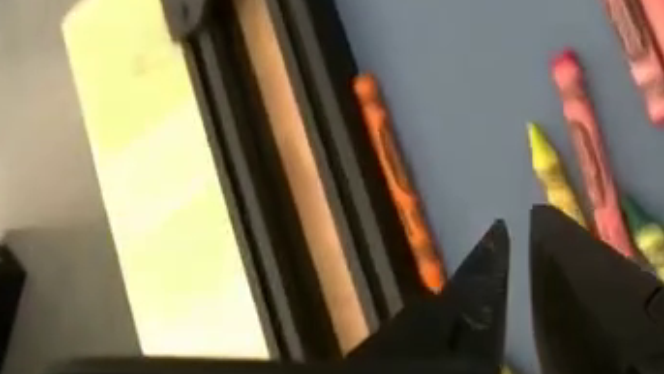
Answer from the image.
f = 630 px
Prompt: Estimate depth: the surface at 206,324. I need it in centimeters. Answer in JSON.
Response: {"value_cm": 30.6}

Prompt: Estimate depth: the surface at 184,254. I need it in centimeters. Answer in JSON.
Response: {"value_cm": 31.3}

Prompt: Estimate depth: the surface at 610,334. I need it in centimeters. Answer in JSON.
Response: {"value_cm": 6.1}

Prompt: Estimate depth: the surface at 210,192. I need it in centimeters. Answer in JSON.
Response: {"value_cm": 29.5}

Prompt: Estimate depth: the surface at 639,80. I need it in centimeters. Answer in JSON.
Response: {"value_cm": 17.2}

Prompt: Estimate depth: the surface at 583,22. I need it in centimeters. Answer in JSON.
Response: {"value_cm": 18.7}

